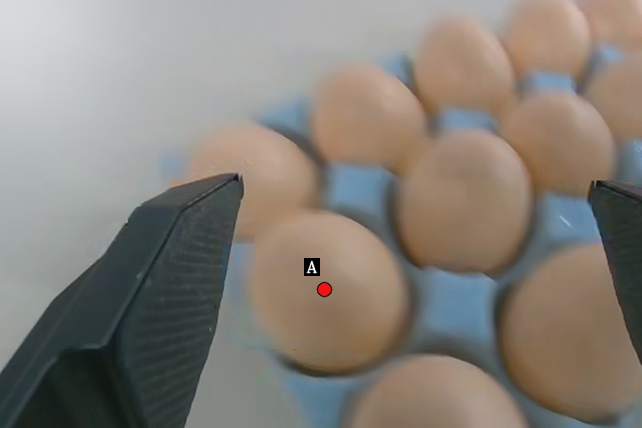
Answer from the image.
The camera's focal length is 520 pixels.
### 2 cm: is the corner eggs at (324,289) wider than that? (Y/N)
Y

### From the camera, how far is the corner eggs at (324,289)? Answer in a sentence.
It's 11.5 cm away.

